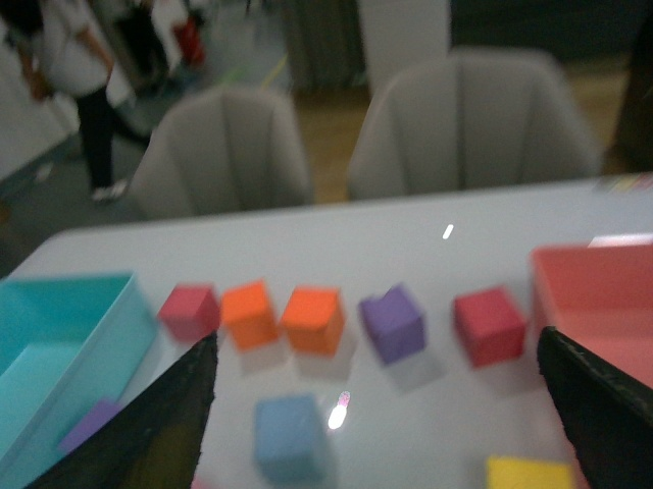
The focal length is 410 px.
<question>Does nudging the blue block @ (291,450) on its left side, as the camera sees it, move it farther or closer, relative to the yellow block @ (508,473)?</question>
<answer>Closer</answer>
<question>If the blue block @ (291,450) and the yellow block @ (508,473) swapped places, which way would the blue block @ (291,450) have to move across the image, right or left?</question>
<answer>Right</answer>
